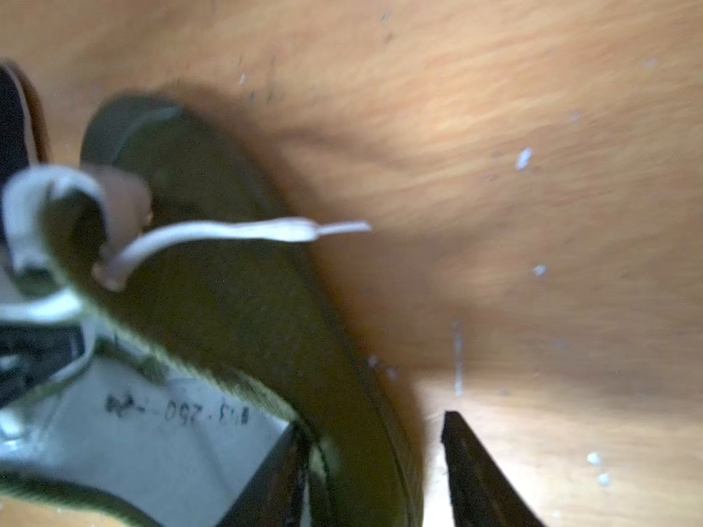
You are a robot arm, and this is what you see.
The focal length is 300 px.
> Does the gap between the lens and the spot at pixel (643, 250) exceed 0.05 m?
Yes.
